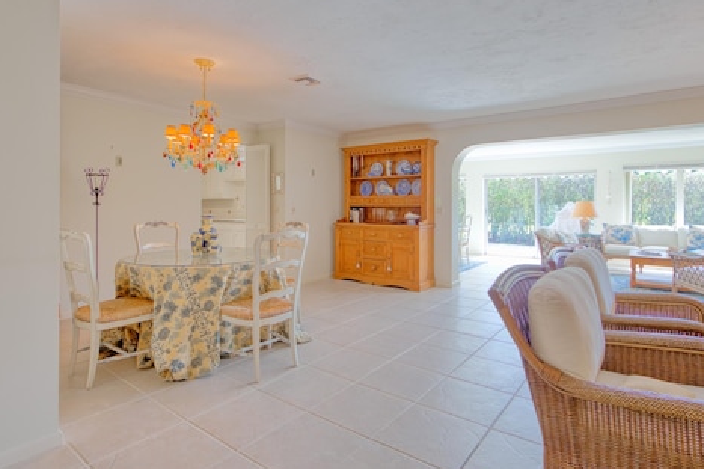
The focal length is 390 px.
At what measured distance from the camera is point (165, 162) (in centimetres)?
484

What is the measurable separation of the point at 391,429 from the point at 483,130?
4.15m

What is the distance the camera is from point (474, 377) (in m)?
2.79

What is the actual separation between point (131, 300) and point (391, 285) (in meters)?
3.57

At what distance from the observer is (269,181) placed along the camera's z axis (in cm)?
575

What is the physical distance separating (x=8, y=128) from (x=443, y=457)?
8.15 ft

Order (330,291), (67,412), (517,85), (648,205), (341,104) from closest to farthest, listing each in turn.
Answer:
(67,412), (517,85), (341,104), (330,291), (648,205)

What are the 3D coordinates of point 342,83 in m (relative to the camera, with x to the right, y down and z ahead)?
(-0.08, -1.49, 3.77)

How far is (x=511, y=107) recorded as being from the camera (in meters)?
4.57

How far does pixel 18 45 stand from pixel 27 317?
1226 millimetres

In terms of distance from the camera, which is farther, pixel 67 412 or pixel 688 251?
pixel 688 251

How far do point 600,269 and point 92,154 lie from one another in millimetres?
4740

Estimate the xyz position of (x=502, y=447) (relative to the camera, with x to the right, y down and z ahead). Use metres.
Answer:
(0.75, 1.04, 2.01)

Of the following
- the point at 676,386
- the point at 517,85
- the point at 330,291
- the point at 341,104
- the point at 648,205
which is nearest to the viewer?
the point at 676,386

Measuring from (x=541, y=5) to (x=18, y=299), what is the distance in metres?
3.11

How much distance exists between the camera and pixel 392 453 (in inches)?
77.9

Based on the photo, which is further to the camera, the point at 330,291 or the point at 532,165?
the point at 532,165

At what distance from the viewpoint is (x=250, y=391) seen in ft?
8.68

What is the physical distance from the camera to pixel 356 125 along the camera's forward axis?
19.3 ft

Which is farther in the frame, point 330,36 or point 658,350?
point 330,36

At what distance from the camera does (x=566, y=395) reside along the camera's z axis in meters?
1.36

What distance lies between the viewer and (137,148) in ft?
15.1

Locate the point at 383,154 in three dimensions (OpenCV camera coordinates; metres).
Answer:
(0.53, -1.31, 6.28)
